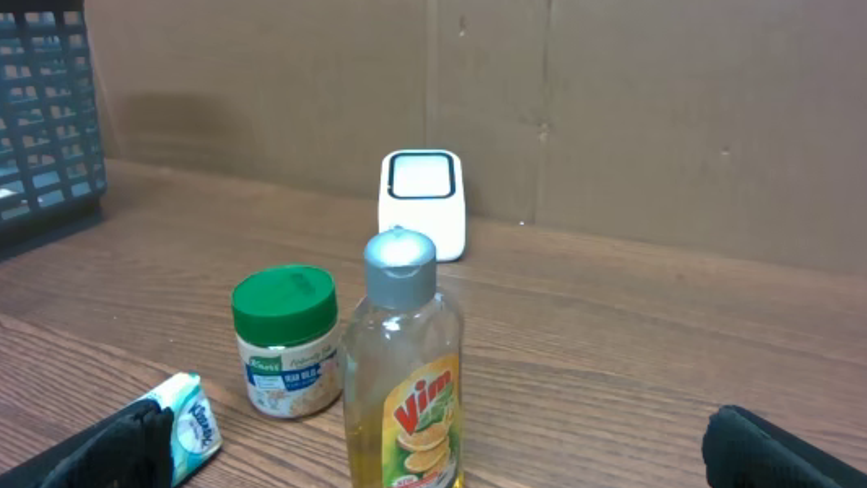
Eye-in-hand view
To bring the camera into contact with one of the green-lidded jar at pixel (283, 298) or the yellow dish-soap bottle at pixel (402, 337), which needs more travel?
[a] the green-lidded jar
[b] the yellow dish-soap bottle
a
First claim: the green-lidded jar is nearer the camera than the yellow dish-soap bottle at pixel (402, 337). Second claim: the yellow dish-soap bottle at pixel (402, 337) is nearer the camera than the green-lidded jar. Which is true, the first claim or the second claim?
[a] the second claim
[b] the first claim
a
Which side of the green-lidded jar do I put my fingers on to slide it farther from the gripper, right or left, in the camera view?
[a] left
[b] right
b
